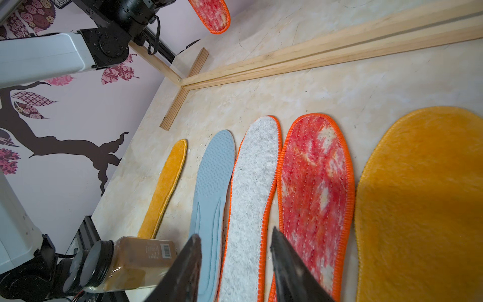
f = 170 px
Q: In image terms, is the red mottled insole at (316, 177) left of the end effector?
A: No
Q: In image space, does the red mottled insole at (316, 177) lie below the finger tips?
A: No.
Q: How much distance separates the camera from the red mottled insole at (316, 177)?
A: Approximately 17.7 cm.
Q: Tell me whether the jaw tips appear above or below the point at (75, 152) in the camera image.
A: Below.
